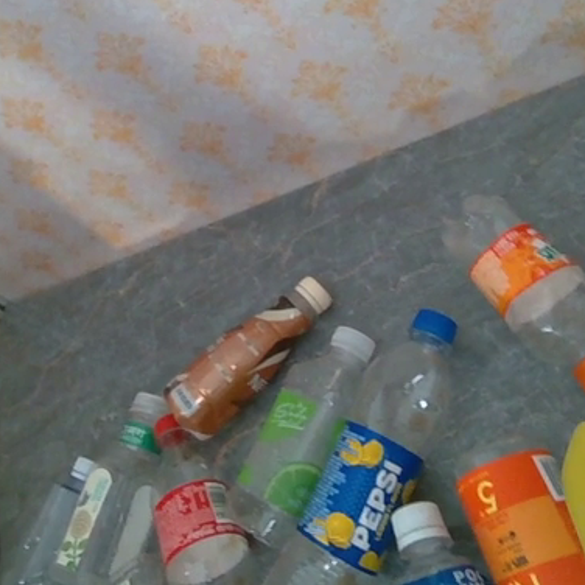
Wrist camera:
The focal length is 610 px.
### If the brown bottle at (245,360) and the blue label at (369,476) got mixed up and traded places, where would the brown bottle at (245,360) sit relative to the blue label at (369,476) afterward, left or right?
right

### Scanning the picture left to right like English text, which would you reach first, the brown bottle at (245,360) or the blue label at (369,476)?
the brown bottle

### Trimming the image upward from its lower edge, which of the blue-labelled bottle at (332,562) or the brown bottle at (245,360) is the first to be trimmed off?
the blue-labelled bottle

